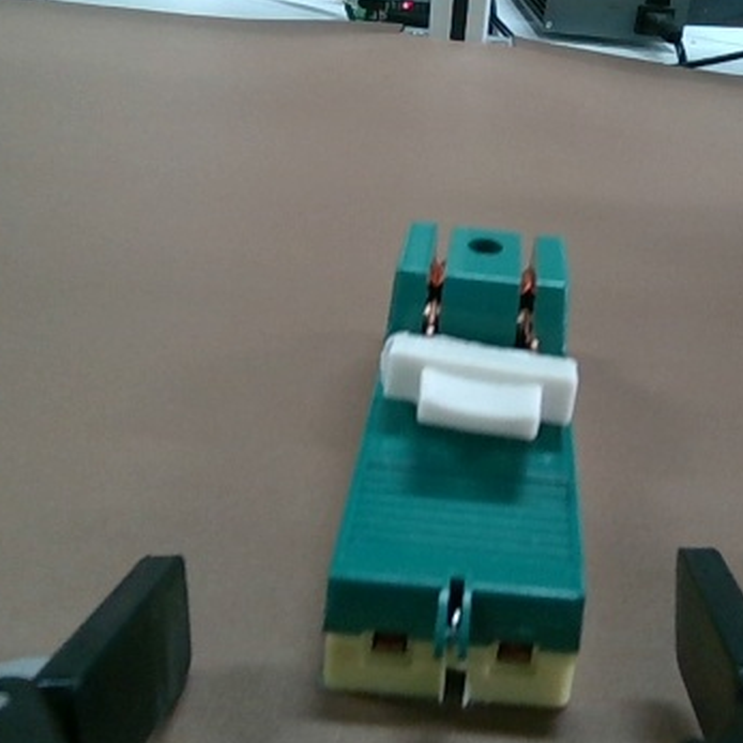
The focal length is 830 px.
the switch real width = 4.0 cm
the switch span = 10.3 cm
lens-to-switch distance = 14.8 cm
